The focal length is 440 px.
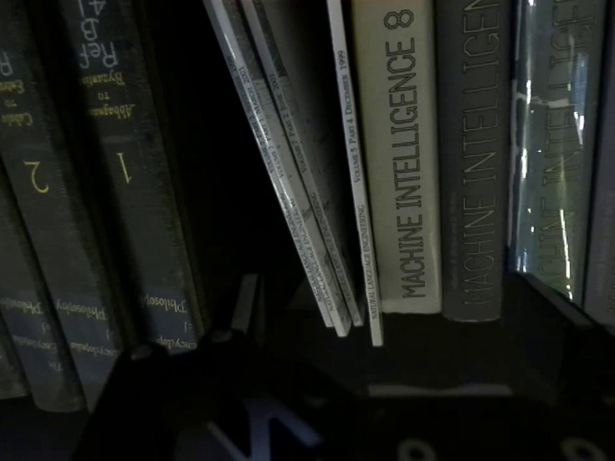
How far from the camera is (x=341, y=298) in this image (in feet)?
0.828

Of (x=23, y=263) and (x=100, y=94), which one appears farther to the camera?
(x=23, y=263)

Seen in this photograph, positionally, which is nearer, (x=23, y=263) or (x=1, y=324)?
(x=23, y=263)

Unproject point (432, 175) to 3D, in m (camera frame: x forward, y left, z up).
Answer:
(0.259, -0.073, 0.032)

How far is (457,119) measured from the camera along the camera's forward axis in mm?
243

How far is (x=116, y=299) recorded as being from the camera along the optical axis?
9.64 inches

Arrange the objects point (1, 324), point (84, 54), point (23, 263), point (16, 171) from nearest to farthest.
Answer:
point (84, 54)
point (16, 171)
point (23, 263)
point (1, 324)

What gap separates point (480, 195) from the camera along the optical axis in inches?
10.11

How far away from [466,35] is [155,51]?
0.154 metres

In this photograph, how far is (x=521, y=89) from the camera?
0.230 meters

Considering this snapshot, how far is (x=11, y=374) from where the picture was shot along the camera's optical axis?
29.0 cm

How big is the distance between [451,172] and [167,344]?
0.195 m

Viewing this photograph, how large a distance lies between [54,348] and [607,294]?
1.099 feet

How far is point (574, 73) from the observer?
0.726 feet

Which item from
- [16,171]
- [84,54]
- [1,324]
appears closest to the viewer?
[84,54]

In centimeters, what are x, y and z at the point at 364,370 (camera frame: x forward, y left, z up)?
(40.5, -5.2, -12.9)

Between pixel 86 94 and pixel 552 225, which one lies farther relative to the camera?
pixel 552 225

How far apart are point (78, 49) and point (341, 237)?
163mm

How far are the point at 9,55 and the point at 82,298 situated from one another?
0.127 meters

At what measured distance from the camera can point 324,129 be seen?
0.887 ft

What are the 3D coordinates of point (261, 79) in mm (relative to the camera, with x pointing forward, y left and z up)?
(225, 24, 78)

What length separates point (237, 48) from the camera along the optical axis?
0.698 feet

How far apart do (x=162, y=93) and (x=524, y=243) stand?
0.217m
